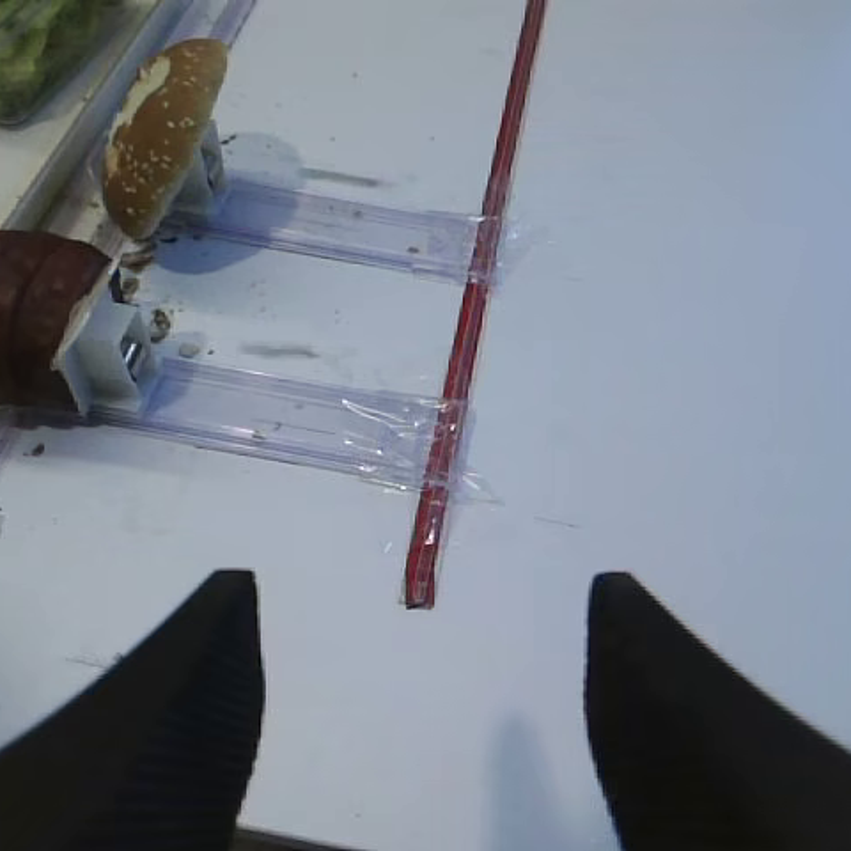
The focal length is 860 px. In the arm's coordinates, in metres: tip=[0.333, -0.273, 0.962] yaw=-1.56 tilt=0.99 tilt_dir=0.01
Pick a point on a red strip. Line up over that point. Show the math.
Red strip: at (468, 328)
Spot straight below the gripper: (410, 837)
Offset right in the picture ≈ 0.022 m
Offset up in the picture ≈ 0.196 m
Picture right, in the arm's axes = (cos(yaw), sin(yaw)) = (cos(-1.56), sin(-1.56)) = (0.011, -1.000)
Picture up, in the arm's axes = (-sin(yaw), cos(yaw)) = (1.000, 0.011)
Move = offset right · picture right + offset up · picture up = 0.022 · (0.011, -1.000) + 0.196 · (1.000, 0.011) = (0.196, -0.020) m
Goal = tip + move = (0.333, -0.273) + (0.196, -0.020) = (0.529, -0.293) m
Distance to move = √(0.196² + (-0.020)²) = 0.197 m
Lined up before the move (within 0.02 m)? 0.197 ≥ 0.02, so no
